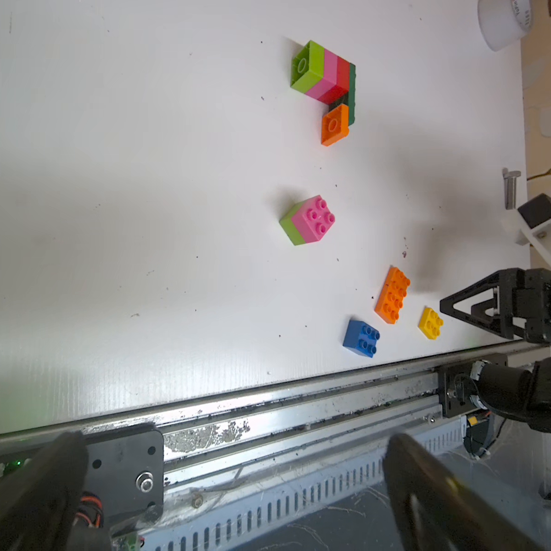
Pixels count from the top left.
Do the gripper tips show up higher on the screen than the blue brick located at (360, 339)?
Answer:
No.
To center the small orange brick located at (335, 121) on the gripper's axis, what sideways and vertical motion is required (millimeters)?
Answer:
It's 113 mm right and 76 mm up in the gripper's frame.
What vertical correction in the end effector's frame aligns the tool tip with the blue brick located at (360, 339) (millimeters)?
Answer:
The gripper's vertical error to the blue brick located at (360, 339), expressed in its own frame, is 132 mm down.
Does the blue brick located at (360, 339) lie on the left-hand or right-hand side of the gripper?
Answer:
That's right.
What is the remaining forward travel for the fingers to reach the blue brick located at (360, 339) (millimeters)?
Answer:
Around 219 mm to go.
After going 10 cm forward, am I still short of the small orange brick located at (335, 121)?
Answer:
yes
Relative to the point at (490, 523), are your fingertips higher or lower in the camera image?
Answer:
In the camera image, the fingertips appear higher than the point at (490, 523).
